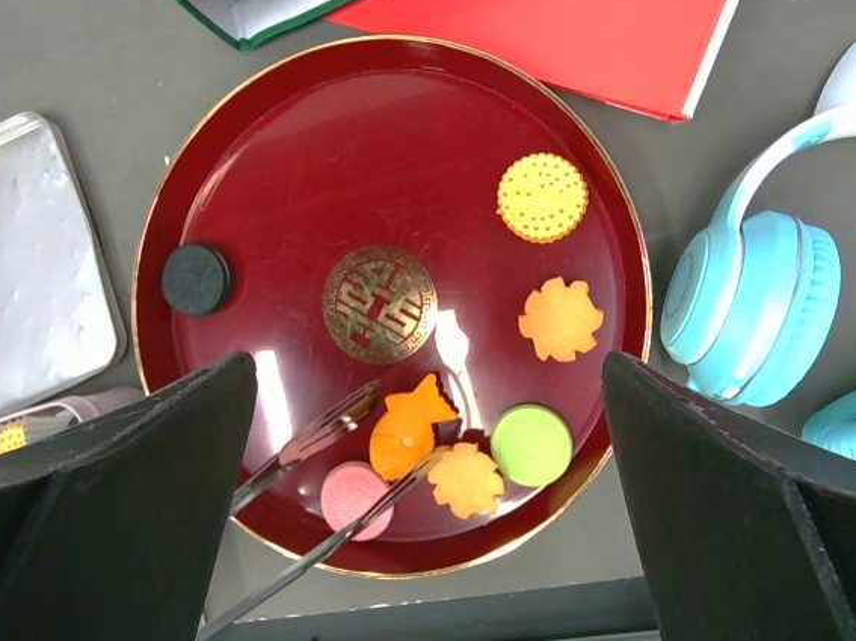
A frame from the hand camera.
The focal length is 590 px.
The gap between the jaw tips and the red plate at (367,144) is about 0.231m.
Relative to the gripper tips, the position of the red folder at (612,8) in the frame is higher.
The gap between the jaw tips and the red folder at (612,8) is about 0.242m.
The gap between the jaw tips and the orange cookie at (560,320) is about 0.176m.
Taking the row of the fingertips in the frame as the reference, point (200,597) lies below it.
